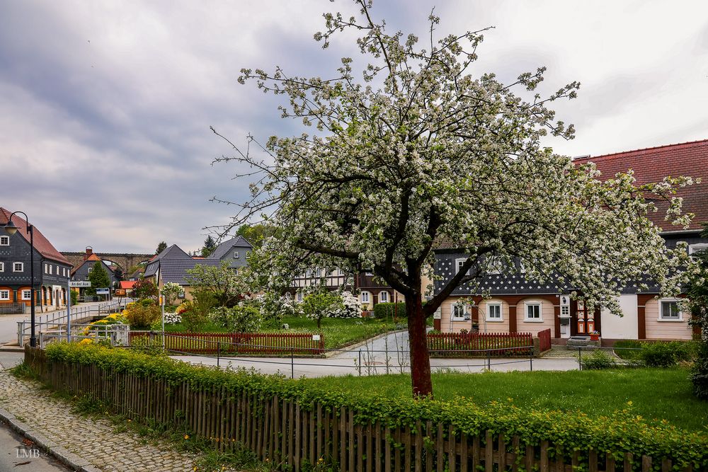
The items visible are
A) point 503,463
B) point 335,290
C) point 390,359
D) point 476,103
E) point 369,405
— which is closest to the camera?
point 503,463

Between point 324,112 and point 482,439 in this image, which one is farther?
point 324,112

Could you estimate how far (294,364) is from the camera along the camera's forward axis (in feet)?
74.7

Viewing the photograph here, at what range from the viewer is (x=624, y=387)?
1356cm

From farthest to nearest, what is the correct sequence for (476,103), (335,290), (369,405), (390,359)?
(390,359) > (335,290) > (476,103) > (369,405)

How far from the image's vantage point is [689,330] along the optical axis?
2345cm

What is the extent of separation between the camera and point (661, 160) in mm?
26672

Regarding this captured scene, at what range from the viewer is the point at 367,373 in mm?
18234

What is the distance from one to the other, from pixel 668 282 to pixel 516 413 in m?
5.81

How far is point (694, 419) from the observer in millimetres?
9930

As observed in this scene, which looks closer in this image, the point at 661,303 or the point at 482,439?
the point at 482,439

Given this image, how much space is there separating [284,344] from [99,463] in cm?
1834

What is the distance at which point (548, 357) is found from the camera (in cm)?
2342

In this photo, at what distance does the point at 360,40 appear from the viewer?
10078 mm

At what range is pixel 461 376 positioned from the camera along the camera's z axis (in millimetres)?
16203

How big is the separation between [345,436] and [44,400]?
10679mm

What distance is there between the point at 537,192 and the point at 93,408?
11.2m

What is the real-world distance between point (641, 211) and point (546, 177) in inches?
104

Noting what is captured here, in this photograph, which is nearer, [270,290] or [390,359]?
[270,290]

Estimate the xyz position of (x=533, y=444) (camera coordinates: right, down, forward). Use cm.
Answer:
(196, 228, 557)

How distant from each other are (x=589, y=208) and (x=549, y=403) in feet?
15.4

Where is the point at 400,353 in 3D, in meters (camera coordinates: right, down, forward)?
(2.28, 5.78, 25.08)

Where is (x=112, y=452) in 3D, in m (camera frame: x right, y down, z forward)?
(-4.32, 3.87, 9.10)
